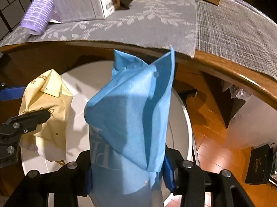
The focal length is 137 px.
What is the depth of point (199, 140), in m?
0.830
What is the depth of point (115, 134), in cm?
7.4
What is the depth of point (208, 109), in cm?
91.8
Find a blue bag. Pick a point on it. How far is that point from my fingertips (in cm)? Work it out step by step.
Where the fingertips would meet: at (130, 144), depth ≈ 12.9 cm
Blue bag: at (130, 126), depth ≈ 7.4 cm
Ahead = object depth - fingertip depth = 7.4 - 12.9 = -5.5 cm
Right of the fingertips ≈ -0.1 cm
Down from the fingertips ≈ -2.6 cm
Distance = sqrt(ahead^2 + right^2 + down^2) = sqrt((-5.5)^2 + (-0.1)^2 + (-2.6)^2) = 6.1 cm
